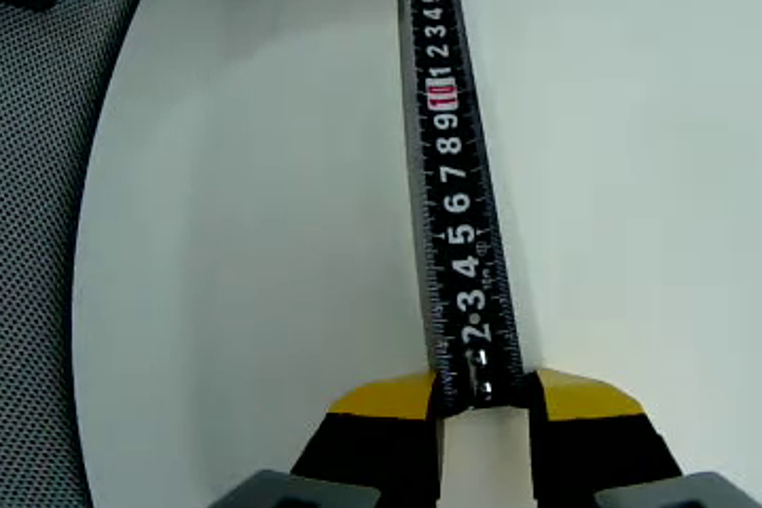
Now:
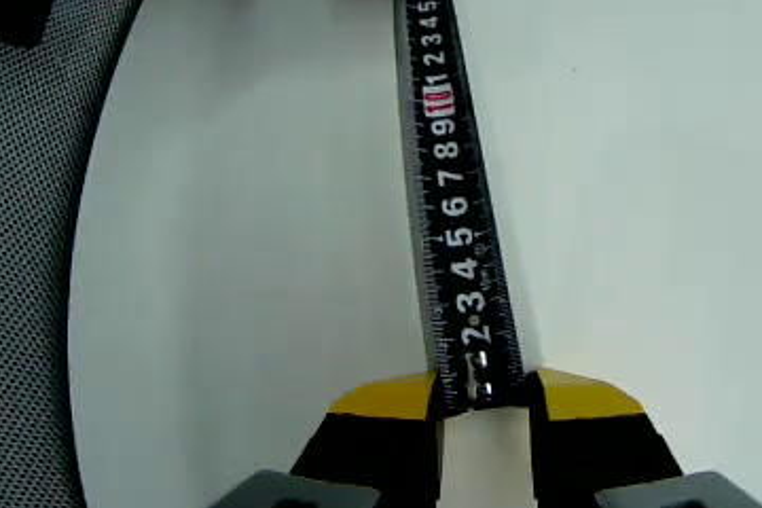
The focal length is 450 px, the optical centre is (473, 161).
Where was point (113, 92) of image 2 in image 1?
[122, 61]
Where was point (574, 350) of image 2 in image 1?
[566, 305]
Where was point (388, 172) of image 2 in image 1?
[390, 132]
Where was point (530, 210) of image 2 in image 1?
[525, 169]
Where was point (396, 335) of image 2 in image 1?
[395, 287]
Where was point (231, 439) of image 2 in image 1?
[232, 393]
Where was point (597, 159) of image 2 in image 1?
[592, 123]
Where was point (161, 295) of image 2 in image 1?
[167, 253]
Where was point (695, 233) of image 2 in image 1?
[686, 197]
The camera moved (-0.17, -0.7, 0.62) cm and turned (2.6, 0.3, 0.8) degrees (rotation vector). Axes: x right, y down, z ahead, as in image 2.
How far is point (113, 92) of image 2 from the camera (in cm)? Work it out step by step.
Match in image 1: (122, 61)
Lens distortion: too large to triangulate
Depth ≈ 18.9 cm
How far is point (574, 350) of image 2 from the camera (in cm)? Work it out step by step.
Match in image 1: (566, 305)
Lens distortion: too large to triangulate
Depth ≈ 12.9 cm
